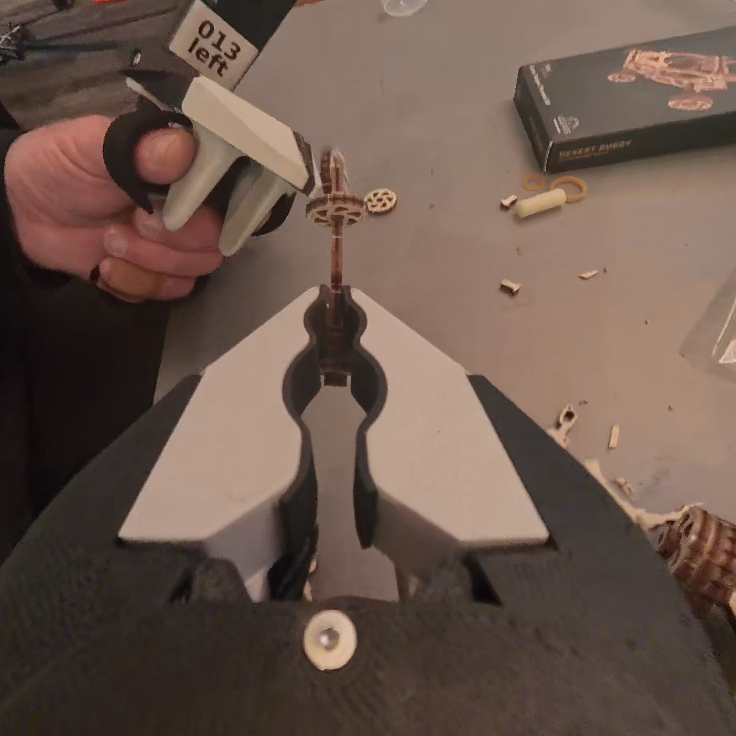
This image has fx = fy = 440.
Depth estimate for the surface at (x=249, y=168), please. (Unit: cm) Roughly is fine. 19 centimeters
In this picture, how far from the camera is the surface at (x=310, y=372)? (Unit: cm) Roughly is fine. 10 centimeters
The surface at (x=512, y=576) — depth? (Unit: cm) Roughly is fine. 6 centimeters
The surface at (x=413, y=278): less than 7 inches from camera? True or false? false
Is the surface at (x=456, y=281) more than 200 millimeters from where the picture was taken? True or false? true
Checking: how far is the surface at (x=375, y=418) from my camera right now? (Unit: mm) 88 millimeters
